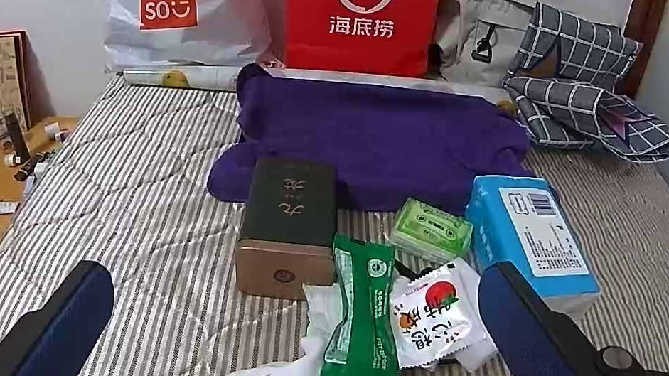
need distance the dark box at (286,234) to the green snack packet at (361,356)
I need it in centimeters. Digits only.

11.4

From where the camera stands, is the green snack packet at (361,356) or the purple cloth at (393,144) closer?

green snack packet

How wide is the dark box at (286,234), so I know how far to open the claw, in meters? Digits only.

0.076

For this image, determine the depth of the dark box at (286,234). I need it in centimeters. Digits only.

34.1

